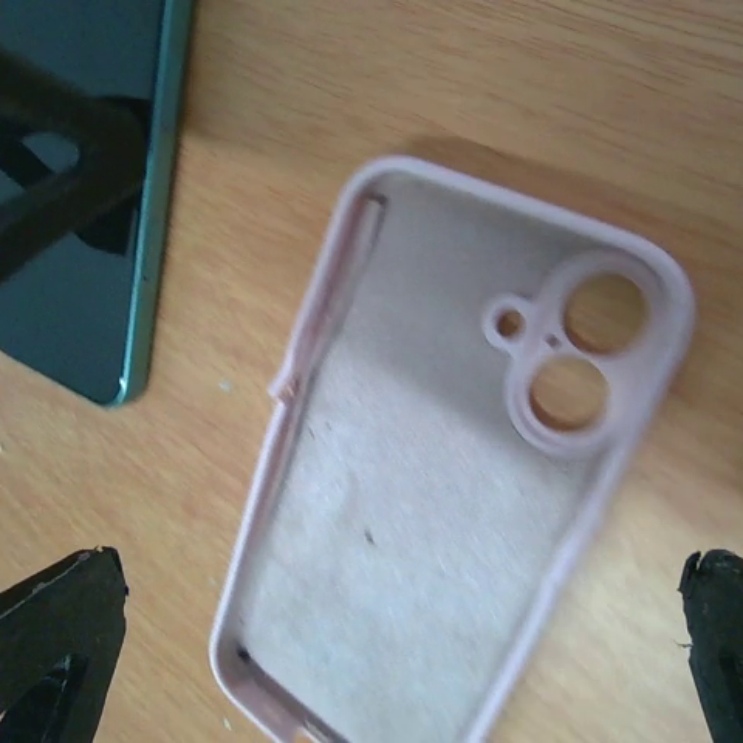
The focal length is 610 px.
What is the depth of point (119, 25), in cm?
15.7
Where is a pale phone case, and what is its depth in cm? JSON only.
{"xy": [421, 519], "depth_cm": 14.5}
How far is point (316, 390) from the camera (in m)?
0.154
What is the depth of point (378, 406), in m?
0.147
